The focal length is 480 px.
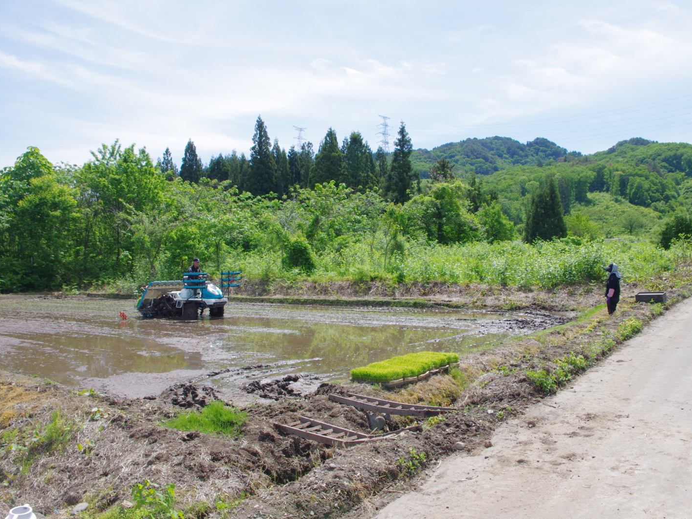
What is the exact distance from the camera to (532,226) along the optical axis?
58.9 m

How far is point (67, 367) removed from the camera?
32.5 feet

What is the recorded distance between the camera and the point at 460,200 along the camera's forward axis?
3872cm

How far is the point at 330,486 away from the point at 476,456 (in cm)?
177

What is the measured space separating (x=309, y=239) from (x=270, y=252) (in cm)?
287

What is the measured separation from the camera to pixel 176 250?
30524mm

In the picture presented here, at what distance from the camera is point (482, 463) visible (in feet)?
16.1

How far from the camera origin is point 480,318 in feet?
51.4

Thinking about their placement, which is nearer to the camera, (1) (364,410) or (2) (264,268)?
(1) (364,410)

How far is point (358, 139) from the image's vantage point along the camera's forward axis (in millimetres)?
57463

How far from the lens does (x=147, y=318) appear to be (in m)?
17.9

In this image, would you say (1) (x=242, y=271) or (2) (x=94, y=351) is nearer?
(2) (x=94, y=351)

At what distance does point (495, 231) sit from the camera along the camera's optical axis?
52.5 m

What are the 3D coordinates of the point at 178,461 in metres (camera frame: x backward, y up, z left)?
(-4.63, -1.97, 1.63)

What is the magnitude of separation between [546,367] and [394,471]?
4156 mm

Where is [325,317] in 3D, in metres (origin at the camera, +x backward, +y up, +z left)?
(-17.27, -2.09, 0.74)

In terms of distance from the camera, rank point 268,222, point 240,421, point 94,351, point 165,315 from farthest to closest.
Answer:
point 268,222 → point 165,315 → point 94,351 → point 240,421

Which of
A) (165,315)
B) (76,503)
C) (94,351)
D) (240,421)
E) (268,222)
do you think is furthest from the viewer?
(268,222)

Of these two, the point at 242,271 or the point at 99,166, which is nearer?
the point at 242,271

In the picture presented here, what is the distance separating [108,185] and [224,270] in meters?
13.5

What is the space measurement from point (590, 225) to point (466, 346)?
64.8 m

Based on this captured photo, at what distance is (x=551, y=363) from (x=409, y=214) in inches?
1056

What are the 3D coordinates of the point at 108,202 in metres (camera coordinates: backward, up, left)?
(-36.82, 4.42, 18.36)
